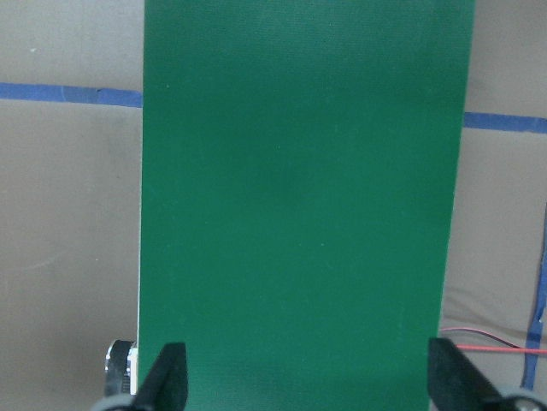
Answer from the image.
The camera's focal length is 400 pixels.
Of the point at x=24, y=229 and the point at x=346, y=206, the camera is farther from the point at x=24, y=229.
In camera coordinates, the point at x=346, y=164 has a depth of 186 mm.
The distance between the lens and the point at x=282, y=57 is 180 mm.
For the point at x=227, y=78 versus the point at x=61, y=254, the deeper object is the point at x=61, y=254.
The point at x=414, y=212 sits 187 mm from the camera.
